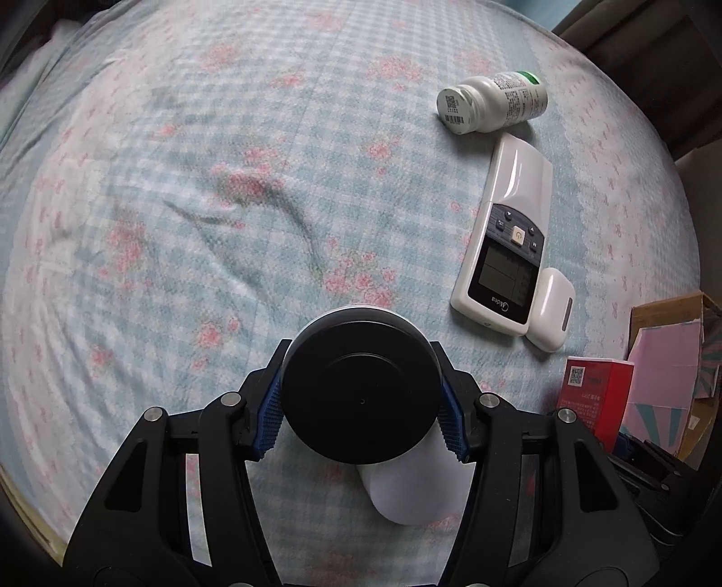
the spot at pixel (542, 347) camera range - 6 in
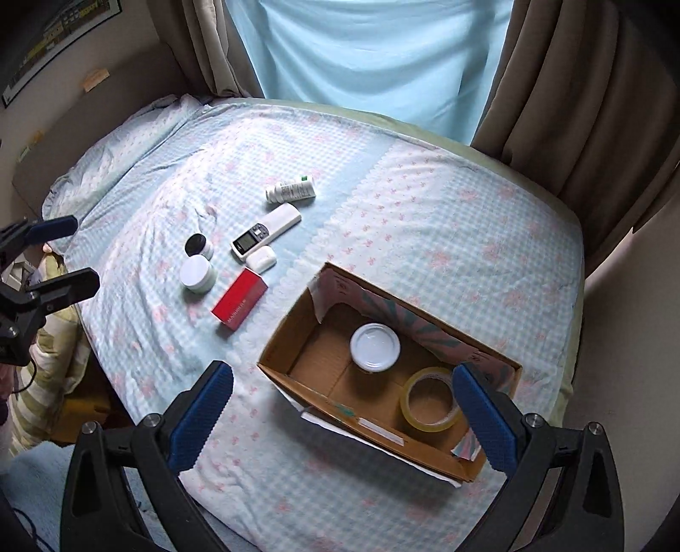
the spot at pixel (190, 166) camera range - 26 in
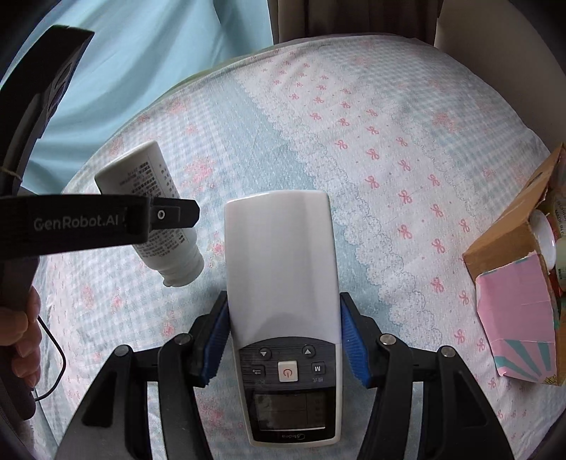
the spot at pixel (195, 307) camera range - 8 in
